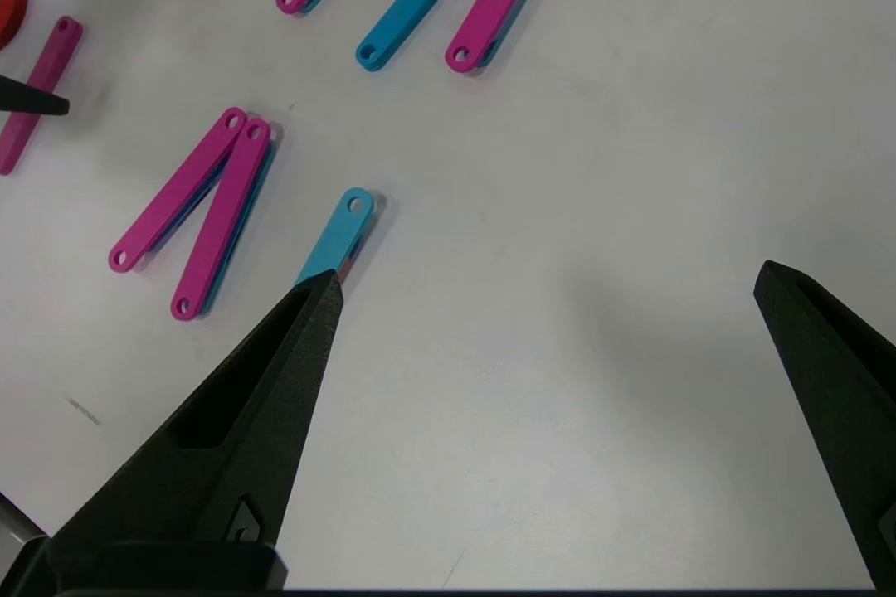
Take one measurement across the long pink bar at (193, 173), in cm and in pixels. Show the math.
Physical size ≈ 12.9 cm
Opposite edges: (114, 271), (244, 112)
Size in the image = √((244 - 114)² + (271 - 112)²) = 205 px
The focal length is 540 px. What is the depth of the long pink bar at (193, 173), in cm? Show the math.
Distance from the camera = focal length · physical size / size in the image = 540 · 12.9 / 205 = 34.0 cm
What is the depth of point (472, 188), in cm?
29.0
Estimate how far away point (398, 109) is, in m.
0.31
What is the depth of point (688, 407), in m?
0.24
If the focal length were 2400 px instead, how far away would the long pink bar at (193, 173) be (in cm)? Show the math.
Distance from the camera = focal length · physical size / size in the image = 2400 · 12.9 / 205 = 151.0 cm
